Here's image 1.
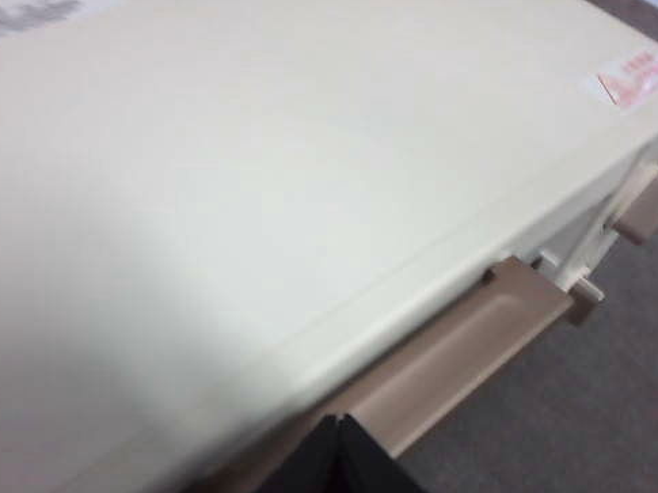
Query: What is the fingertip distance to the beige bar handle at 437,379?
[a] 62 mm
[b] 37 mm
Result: [a] 62 mm
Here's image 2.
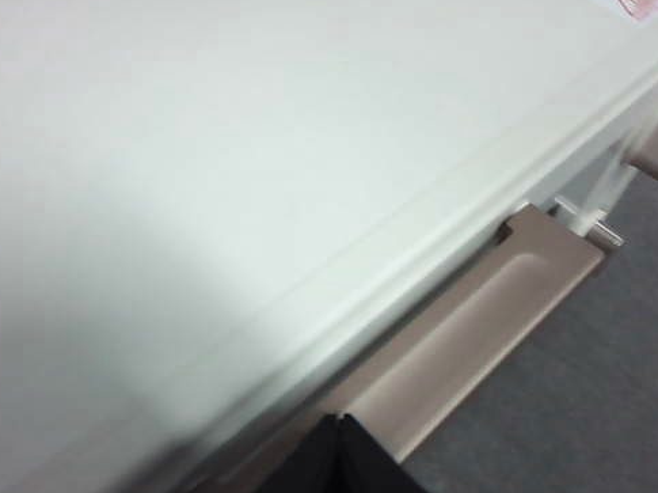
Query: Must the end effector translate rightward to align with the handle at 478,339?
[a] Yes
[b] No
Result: [a] Yes
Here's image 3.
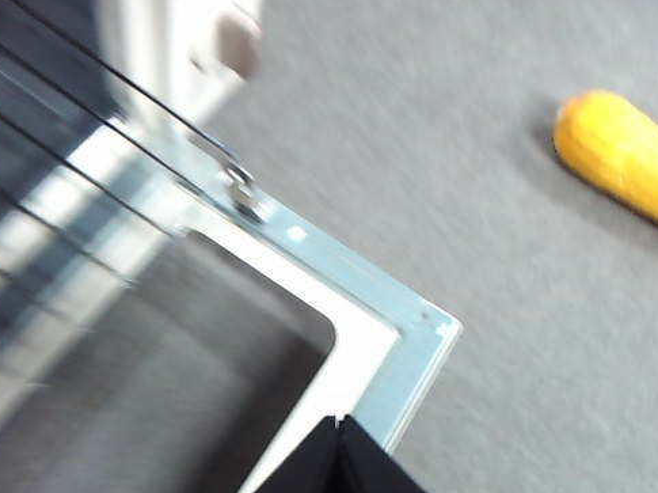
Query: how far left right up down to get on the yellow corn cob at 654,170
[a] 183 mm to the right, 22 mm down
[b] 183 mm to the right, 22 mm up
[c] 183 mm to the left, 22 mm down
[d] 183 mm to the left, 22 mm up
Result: [b] 183 mm to the right, 22 mm up
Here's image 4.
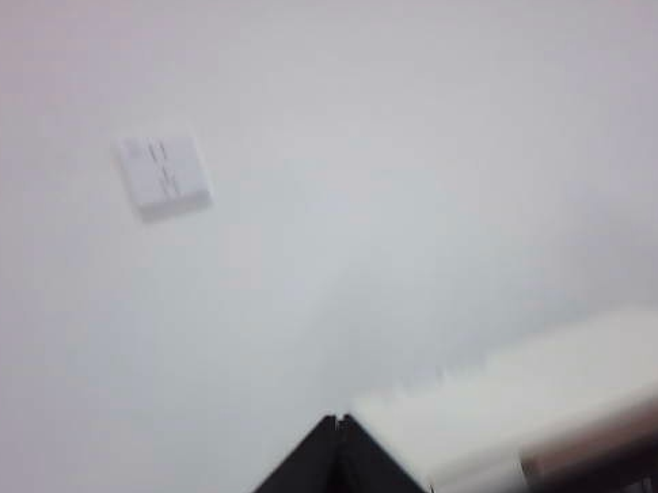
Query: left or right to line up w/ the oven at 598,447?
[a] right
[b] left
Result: [a] right
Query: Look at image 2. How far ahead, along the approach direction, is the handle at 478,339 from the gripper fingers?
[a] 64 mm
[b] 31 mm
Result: [b] 31 mm
